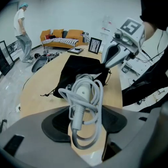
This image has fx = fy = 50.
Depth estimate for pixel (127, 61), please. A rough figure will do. 108 cm
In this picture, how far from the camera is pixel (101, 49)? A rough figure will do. 54 cm
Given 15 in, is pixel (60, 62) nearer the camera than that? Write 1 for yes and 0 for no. 1
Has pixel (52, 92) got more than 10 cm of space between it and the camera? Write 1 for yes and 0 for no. 1
